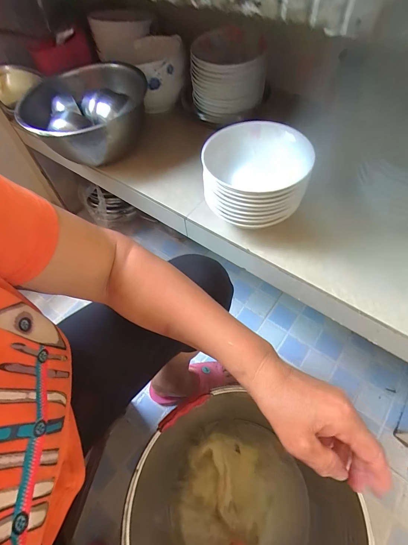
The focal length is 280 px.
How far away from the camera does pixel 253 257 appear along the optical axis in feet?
1.68

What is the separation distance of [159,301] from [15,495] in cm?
19.1

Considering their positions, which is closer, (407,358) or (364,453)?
(364,453)

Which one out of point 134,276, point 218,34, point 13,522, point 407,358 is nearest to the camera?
point 13,522

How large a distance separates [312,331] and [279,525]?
473 mm

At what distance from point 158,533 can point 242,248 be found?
20.31 inches

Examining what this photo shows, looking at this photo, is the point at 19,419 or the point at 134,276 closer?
the point at 19,419

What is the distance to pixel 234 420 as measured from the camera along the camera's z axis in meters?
0.59

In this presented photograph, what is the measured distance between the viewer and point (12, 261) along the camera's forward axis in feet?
0.80

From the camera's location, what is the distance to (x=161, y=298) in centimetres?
30.1

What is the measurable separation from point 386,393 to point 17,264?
2.821 ft

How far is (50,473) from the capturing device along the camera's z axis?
0.802 feet

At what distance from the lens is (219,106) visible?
25.40 inches

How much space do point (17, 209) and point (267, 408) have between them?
0.934ft

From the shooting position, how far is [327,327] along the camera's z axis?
2.720ft

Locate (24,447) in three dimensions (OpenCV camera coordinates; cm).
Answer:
(-14.9, 14.5, 22.9)

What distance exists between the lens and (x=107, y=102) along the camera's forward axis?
596 millimetres

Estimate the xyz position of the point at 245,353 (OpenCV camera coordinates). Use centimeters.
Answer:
(4.1, 8.0, 27.1)

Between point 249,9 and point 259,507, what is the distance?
0.74m

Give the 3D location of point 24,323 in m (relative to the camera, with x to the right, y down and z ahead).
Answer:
(-0.172, 0.048, 0.264)

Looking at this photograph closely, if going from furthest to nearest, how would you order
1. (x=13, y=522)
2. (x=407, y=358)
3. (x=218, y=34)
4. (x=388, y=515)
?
(x=218, y=34) > (x=388, y=515) > (x=407, y=358) > (x=13, y=522)

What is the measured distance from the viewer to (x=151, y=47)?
26.89 inches
